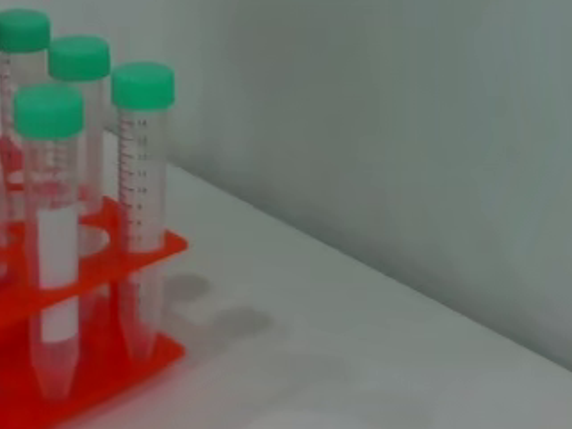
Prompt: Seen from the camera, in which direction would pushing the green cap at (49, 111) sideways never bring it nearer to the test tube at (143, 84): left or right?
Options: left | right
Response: left

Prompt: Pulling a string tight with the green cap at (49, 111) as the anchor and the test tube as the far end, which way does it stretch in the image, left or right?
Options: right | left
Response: right

